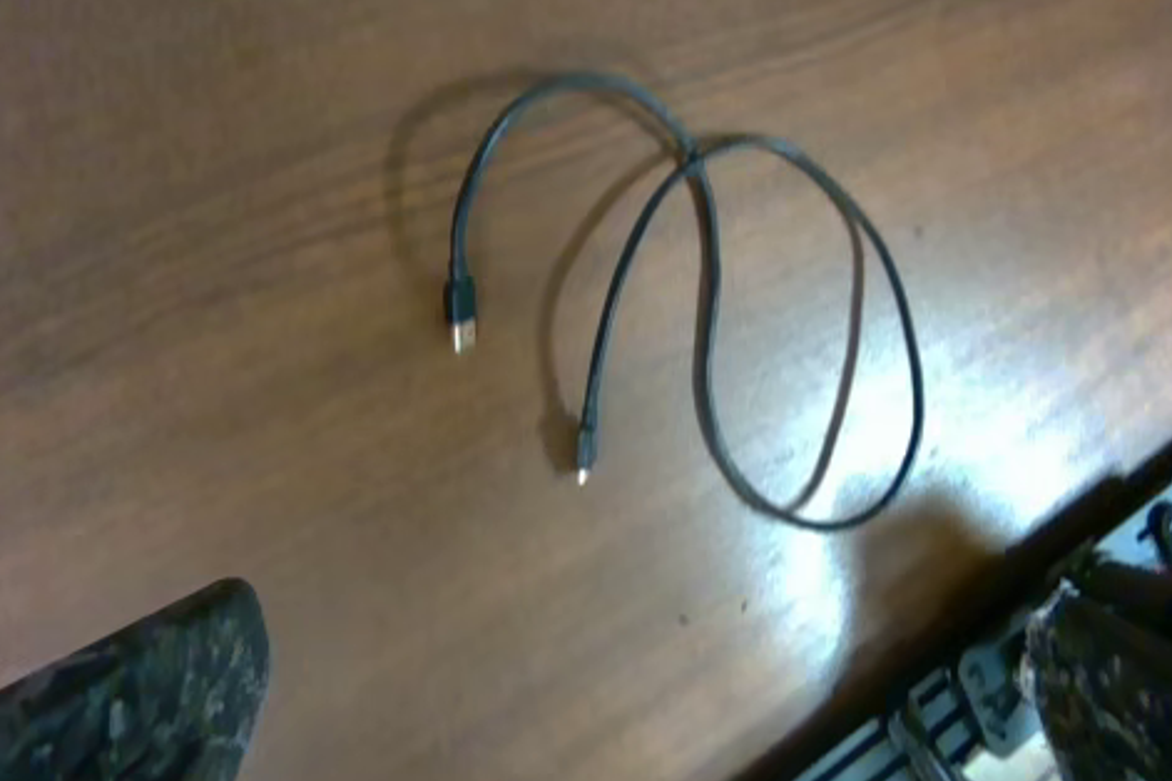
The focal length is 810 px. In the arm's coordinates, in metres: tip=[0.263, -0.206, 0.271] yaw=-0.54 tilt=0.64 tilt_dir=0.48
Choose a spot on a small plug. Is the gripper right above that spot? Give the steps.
Small plug: at (459, 287)
Going straight down, the gripper lands at: (435, 465)
Error right in the image ~ 0.006 m
Error up in the image ~ 0.078 m
Image right, in the arm's axes = (cos(yaw), sin(yaw)) = (cos(-0.54), sin(-0.54)) = (0.858, -0.514)
Image up, in the arm's axes = (-sin(yaw), cos(yaw)) = (0.514, 0.858)
Move = error right * image right + error up * image up = 0.006 * (0.858, -0.514) + 0.078 * (0.514, 0.858) = (0.045, 0.064) m
New position = tip + move = (0.263, -0.206) + (0.045, 0.064) = (0.308, -0.142) m
Length of the move = sqrt(0.045**2 + 0.064**2) = 0.078 m
Lined up (within 0.02 m)? 0.078 >= 0.02, so no
